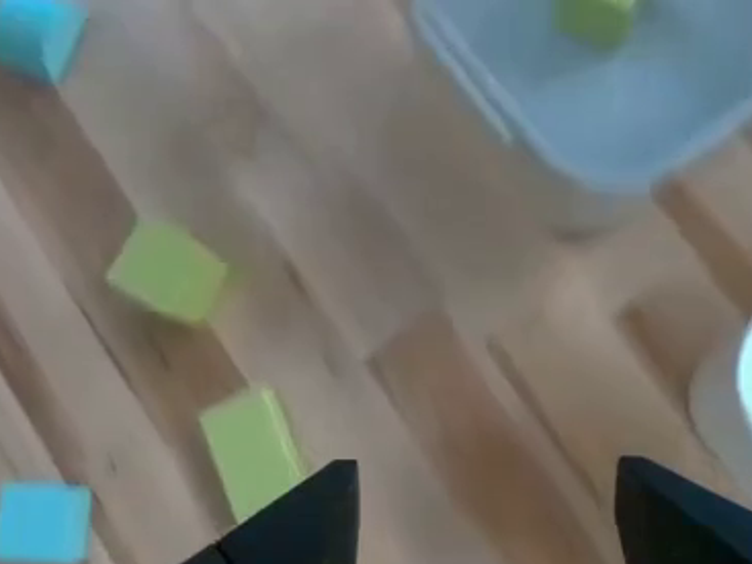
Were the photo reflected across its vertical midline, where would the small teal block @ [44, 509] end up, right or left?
right
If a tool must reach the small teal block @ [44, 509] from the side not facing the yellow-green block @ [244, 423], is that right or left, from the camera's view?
left
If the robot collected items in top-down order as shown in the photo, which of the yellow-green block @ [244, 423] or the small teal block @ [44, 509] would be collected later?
the small teal block
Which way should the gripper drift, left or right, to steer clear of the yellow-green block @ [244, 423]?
right
